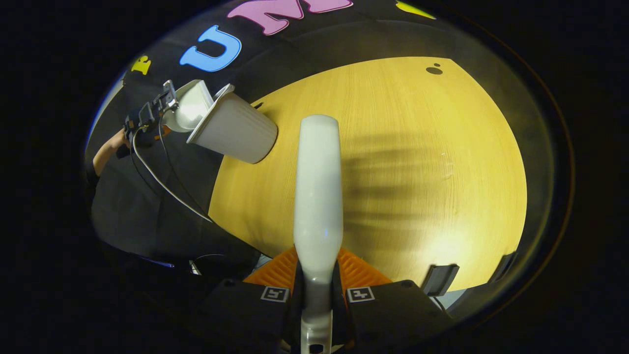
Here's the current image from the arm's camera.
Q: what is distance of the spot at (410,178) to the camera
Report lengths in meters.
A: The distance from the camera to the spot at (410,178) is 0.253 meters.
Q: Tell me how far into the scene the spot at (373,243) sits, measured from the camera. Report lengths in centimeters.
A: The spot at (373,243) has a depth from the camera of 25.3 centimeters.
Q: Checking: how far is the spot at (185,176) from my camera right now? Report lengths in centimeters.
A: Measured from the camera, the spot at (185,176) is 69.2 centimeters away.
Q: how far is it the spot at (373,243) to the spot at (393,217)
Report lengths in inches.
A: The real-world distance between the spot at (373,243) and the spot at (393,217) is approximately 2.6 inches.
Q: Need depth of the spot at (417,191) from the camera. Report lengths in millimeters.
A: The spot at (417,191) lies at roughly 239 millimeters from the camera.
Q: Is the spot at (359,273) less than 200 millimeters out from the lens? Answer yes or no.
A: yes
